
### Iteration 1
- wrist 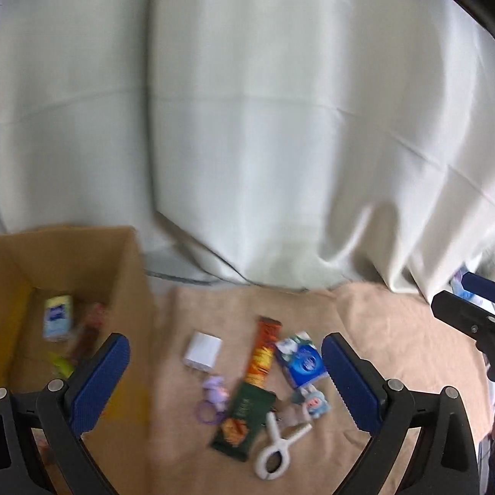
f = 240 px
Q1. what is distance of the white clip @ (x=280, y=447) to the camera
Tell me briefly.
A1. 201 mm.


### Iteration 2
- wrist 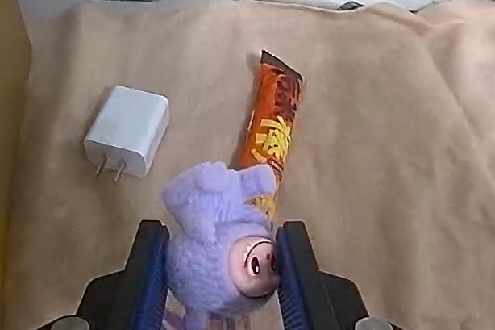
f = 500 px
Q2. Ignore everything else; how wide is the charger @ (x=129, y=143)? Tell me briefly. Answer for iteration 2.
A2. About 39 mm, judging by the image.

